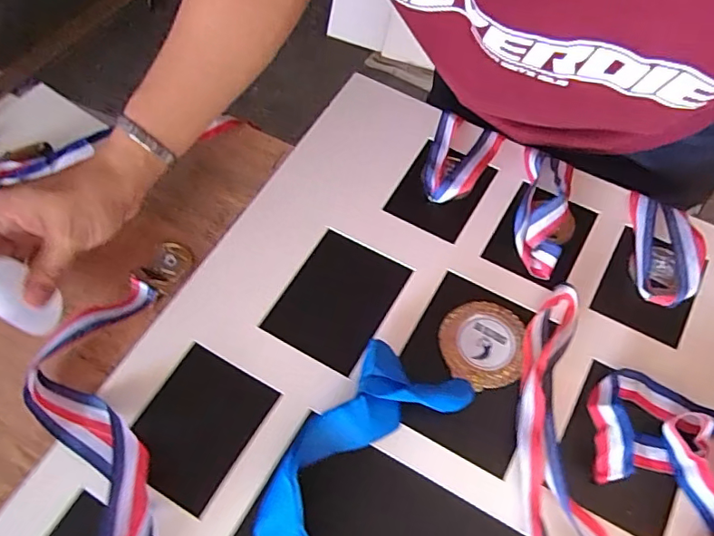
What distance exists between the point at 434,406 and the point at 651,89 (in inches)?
9.69

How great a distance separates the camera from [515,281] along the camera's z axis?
448mm

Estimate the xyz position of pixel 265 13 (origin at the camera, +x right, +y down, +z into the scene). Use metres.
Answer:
(-0.070, -0.196, 0.419)

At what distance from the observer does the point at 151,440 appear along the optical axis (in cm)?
39.1

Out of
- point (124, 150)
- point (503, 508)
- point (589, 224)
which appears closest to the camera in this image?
point (503, 508)

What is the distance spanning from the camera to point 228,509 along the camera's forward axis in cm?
36.5

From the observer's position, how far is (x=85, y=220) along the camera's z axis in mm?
390

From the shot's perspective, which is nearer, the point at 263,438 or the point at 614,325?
the point at 263,438

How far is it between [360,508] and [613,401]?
208 millimetres

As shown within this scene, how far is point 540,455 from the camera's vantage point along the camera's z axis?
0.366 meters

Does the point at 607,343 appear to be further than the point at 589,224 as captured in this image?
No

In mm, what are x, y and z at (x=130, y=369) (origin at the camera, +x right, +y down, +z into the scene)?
(-183, 83, 416)

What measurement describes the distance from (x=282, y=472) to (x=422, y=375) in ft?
0.435

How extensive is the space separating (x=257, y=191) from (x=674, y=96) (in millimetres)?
343

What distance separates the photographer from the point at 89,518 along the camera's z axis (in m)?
0.371

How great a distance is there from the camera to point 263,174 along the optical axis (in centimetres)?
51.4

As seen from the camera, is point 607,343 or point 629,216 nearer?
point 607,343

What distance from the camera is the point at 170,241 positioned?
480mm

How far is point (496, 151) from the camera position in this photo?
1.667ft

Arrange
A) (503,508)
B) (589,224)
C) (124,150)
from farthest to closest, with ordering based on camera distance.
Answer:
(589,224) → (124,150) → (503,508)

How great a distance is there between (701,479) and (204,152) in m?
0.498

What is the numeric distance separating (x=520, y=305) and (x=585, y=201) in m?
0.135

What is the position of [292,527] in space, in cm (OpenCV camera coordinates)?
(-4.4, 17.5, 33.9)
